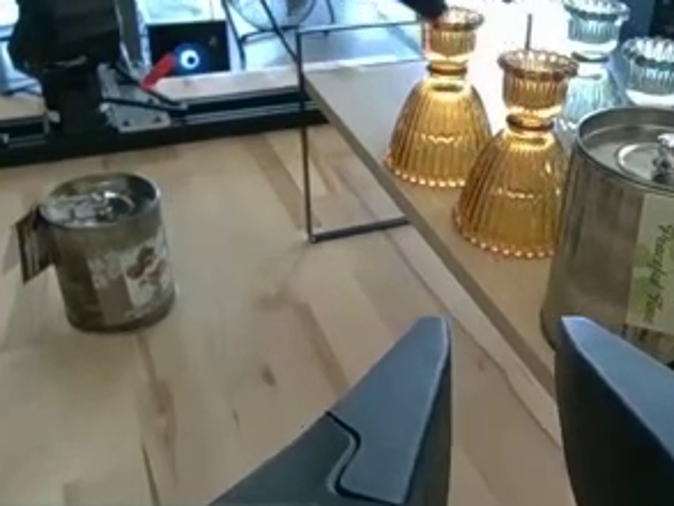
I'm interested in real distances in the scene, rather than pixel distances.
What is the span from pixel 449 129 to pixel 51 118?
0.494 m

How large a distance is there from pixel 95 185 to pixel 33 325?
0.108 meters

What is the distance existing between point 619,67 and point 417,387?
0.373 metres

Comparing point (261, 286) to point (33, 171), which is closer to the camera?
point (261, 286)

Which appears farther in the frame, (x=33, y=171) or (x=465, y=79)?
(x=33, y=171)

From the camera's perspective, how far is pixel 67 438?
1.538 feet

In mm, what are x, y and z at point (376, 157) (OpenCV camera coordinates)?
(25, -59, 456)

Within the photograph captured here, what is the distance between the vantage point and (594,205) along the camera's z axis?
26.4 cm

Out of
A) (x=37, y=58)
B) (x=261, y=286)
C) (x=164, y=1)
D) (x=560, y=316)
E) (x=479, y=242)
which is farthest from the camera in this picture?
(x=164, y=1)

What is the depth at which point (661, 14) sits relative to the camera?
10.655 ft

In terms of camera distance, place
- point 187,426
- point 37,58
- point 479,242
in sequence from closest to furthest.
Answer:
point 479,242 → point 187,426 → point 37,58

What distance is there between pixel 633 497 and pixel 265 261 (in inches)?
21.85

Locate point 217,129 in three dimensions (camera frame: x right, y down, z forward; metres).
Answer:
(-0.122, -0.131, 0.808)

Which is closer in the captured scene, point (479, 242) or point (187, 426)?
point (479, 242)

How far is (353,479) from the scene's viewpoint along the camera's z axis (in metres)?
0.062

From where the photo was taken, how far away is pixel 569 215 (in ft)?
0.928

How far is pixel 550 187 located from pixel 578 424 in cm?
28.5

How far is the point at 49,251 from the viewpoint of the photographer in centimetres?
52.7

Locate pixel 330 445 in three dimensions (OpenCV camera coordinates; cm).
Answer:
(0.0, 1.7, 6.9)

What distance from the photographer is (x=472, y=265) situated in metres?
0.360

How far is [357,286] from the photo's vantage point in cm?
59.0

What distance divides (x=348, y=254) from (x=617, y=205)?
38.4cm

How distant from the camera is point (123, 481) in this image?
0.440 meters
